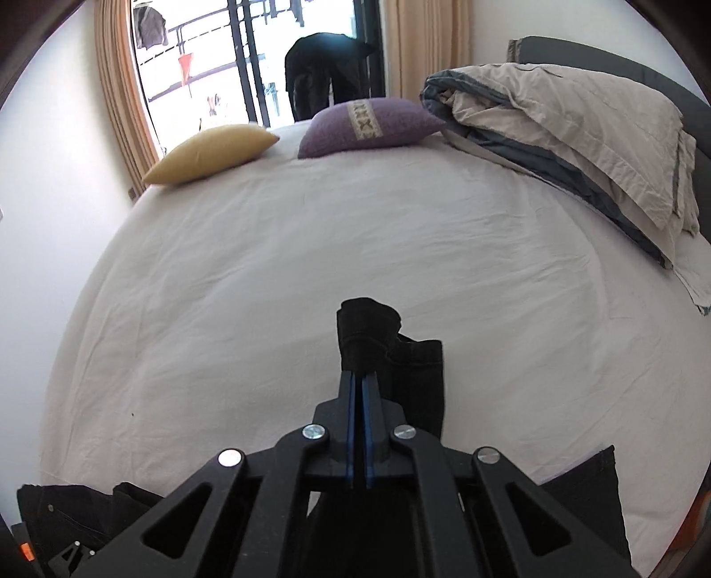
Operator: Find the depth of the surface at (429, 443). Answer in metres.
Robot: 0.070 meters
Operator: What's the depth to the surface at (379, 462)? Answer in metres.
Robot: 0.068 meters
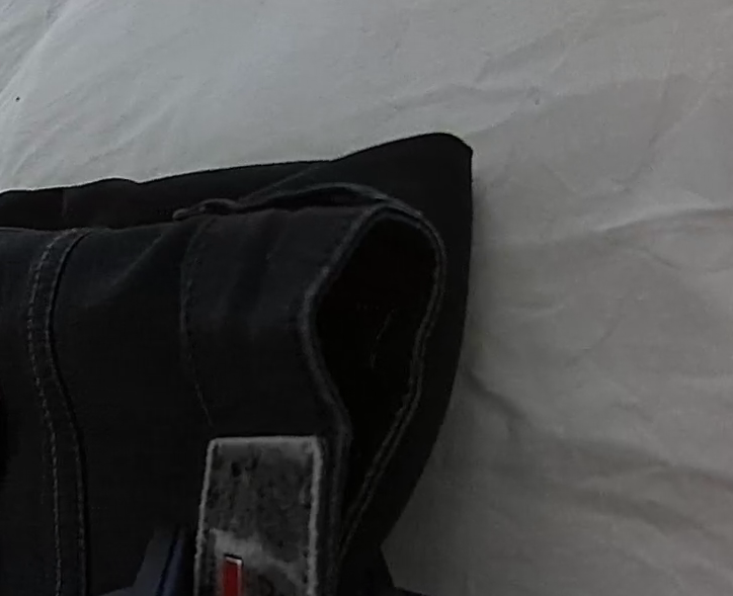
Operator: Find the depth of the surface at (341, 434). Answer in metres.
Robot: 0.096 meters
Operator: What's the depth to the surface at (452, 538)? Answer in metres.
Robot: 0.115 meters
